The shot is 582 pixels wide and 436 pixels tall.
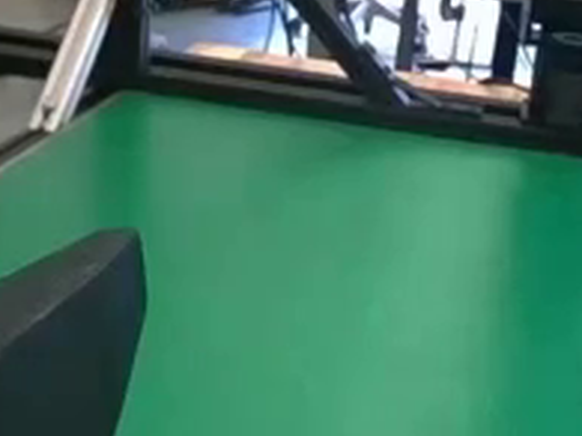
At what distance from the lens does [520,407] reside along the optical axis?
1.484 ft

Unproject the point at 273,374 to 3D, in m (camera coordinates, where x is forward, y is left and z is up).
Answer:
(0.472, 0.006, -0.073)

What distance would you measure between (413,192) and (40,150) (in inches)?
10.68

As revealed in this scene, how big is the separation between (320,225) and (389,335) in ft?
0.467

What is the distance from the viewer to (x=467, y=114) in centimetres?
82.1

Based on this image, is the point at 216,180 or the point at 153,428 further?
the point at 216,180

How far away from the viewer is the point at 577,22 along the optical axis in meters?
0.728

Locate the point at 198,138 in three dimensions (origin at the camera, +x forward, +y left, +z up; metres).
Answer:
(0.775, 0.070, 0.063)

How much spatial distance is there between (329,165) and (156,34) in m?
0.283

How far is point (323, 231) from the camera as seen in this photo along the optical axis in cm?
62.7

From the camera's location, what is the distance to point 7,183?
0.670 m

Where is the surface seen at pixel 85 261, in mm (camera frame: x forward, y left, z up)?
(98, 19, -4)

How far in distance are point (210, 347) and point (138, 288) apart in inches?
15.22

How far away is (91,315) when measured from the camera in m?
0.096

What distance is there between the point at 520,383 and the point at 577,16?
36.5 cm

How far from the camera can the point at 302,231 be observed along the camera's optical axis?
24.60 inches

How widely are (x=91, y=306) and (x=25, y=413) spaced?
1.4cm

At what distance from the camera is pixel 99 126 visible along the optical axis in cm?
78.8

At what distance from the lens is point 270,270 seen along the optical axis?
0.574 m
